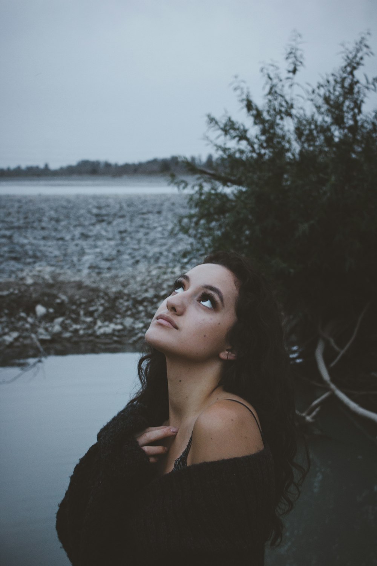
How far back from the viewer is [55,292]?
562 centimetres

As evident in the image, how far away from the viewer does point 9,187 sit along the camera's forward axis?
37.5 ft

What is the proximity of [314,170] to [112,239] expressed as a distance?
4.26m

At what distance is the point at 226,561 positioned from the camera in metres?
1.24

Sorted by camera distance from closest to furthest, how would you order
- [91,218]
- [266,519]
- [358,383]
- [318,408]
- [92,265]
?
[266,519] → [318,408] → [358,383] → [92,265] → [91,218]

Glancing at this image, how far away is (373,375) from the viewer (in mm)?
4066

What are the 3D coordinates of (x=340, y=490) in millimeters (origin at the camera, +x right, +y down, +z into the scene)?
(920, 1253, 2754)

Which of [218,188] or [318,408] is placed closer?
[318,408]

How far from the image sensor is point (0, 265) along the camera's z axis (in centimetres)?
630

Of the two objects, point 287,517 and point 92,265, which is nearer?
point 287,517

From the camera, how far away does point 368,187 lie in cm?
376

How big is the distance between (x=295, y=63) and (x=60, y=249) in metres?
4.41

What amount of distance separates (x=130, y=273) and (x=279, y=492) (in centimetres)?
492

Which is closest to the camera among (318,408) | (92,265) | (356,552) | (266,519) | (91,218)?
(266,519)

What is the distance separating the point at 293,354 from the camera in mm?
4520

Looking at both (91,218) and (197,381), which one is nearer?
(197,381)

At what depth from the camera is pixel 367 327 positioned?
431 cm

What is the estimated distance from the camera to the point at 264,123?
14.3 ft

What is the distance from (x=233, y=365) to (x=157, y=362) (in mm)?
439

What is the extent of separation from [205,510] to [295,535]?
1.46 meters

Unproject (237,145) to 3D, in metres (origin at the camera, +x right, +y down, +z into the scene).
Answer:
(0.49, -1.36, 4.49)

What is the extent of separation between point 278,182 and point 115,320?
246cm

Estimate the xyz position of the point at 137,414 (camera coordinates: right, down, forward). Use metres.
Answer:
(-0.17, 0.44, 1.53)
